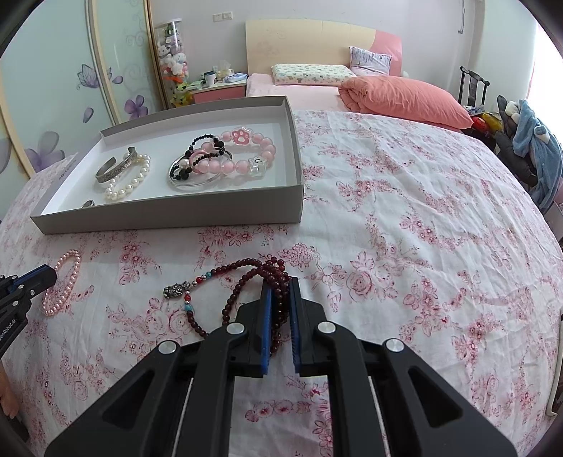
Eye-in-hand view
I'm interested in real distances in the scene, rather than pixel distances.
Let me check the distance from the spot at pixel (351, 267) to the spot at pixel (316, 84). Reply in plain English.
Measured point to point, the spot at pixel (351, 267) and the spot at pixel (316, 84) are 167.4 cm apart.
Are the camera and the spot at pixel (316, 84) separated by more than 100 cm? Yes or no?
Yes.
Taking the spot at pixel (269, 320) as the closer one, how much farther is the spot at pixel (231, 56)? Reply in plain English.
From the viewpoint, the spot at pixel (231, 56) is farther than the spot at pixel (269, 320) by approximately 144.0 cm.
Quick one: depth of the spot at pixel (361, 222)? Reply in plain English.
The camera's distance to the spot at pixel (361, 222) comes out to 16.1 cm.
